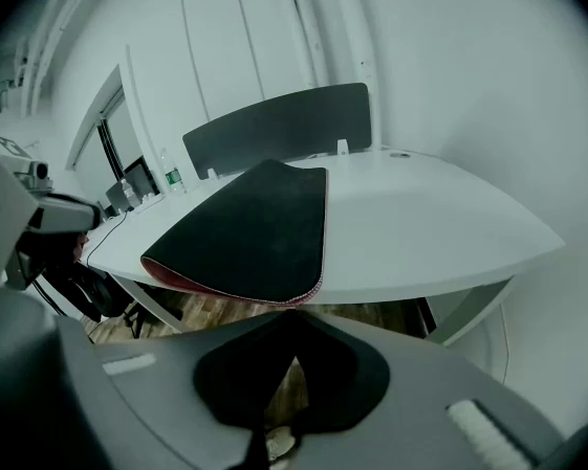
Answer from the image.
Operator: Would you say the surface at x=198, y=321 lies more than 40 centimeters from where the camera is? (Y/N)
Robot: Y.
